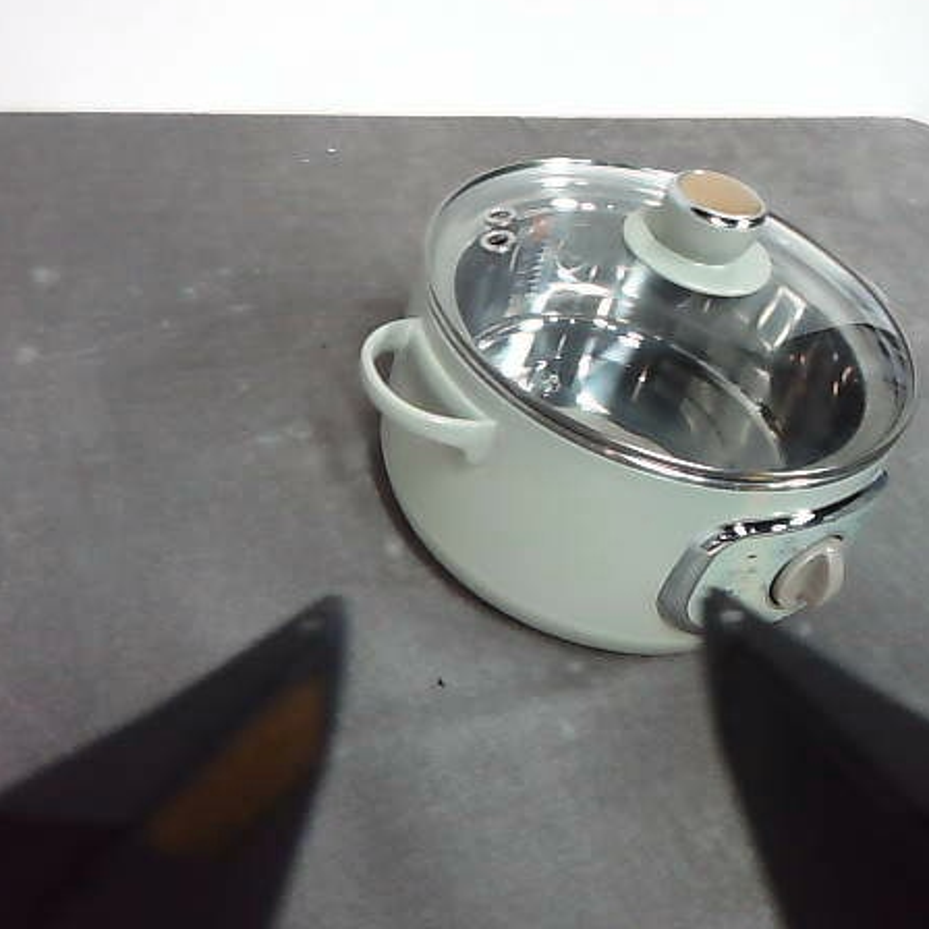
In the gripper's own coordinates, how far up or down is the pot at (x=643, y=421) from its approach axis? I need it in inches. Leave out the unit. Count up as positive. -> -4.4
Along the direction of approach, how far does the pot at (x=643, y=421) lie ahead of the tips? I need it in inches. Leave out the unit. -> 15.4
